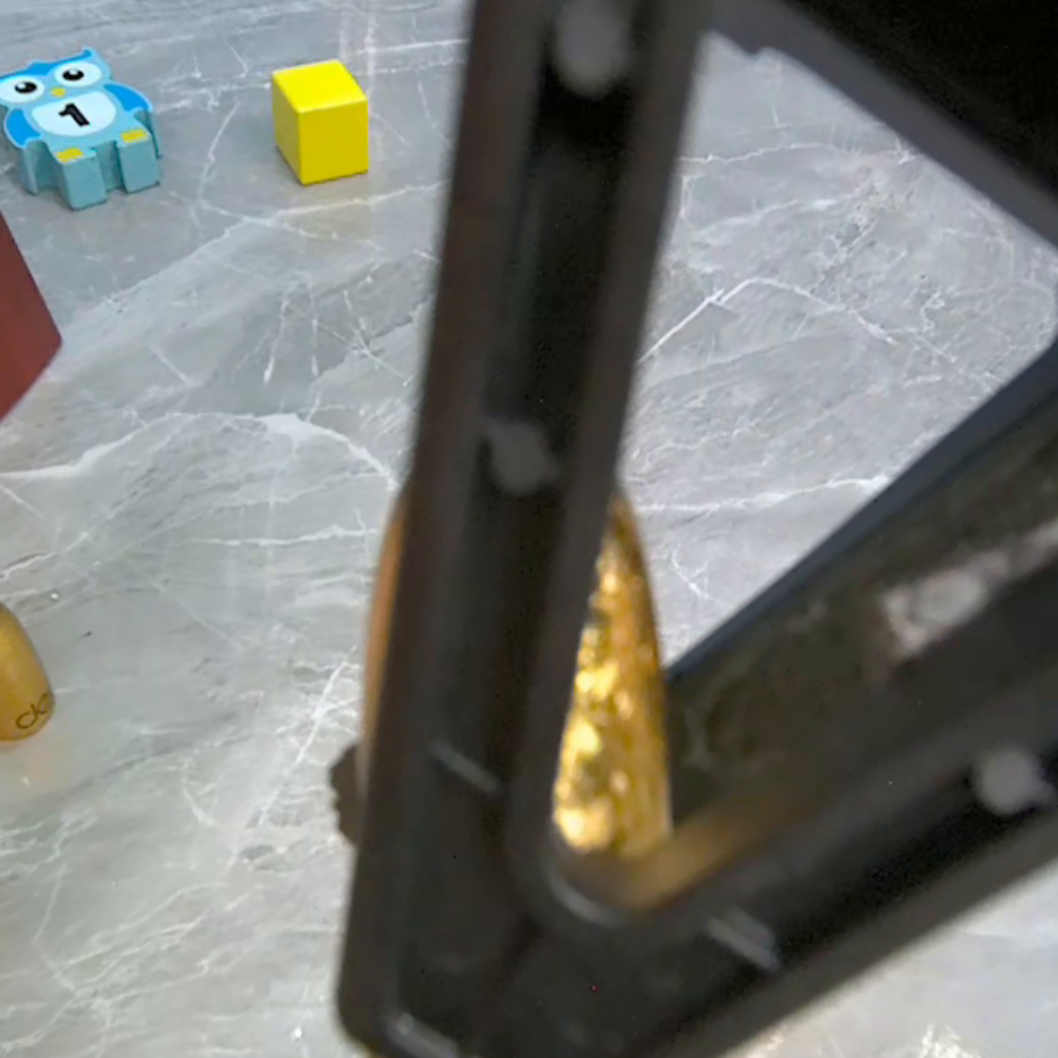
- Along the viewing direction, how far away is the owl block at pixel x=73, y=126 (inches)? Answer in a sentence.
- Seen from the camera, the owl block at pixel x=73, y=126 lies at a depth of 15.8 inches.
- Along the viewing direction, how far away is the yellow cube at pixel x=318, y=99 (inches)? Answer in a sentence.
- Seen from the camera, the yellow cube at pixel x=318, y=99 lies at a depth of 16.1 inches.
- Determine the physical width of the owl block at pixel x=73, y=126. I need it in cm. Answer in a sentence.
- Edge to edge, the owl block at pixel x=73, y=126 spans 5.0 centimeters.
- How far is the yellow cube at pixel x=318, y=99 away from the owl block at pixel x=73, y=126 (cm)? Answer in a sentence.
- The direct distance between the yellow cube at pixel x=318, y=99 and the owl block at pixel x=73, y=126 works out to 9.1 centimeters.
